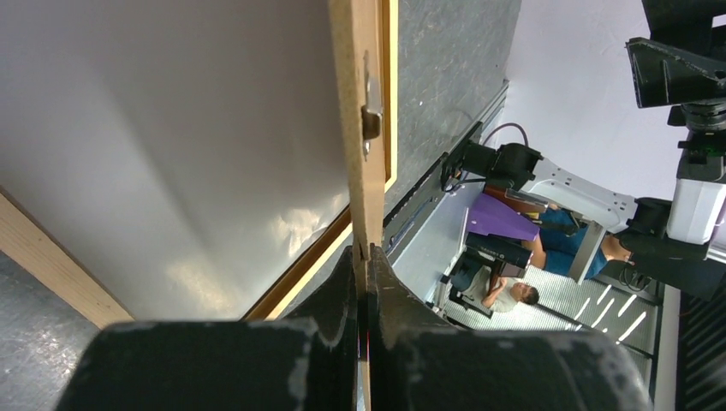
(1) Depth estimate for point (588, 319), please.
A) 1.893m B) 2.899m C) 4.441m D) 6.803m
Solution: C)
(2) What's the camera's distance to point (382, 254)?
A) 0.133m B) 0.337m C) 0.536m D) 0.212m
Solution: A)
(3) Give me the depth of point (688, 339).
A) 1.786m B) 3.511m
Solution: B)
